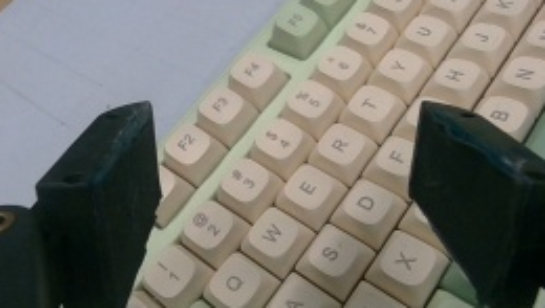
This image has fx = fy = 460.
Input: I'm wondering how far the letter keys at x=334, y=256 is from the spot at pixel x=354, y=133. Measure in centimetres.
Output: 4.3 centimetres
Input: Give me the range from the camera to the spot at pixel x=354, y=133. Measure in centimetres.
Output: 15.3 centimetres
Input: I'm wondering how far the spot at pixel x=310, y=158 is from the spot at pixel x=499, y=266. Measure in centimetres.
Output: 8.3 centimetres
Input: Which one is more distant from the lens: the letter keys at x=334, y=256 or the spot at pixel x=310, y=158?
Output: the spot at pixel x=310, y=158
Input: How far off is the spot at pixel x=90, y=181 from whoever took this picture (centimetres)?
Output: 7.3 centimetres
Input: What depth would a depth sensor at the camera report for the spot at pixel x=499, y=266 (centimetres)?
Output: 7.7 centimetres
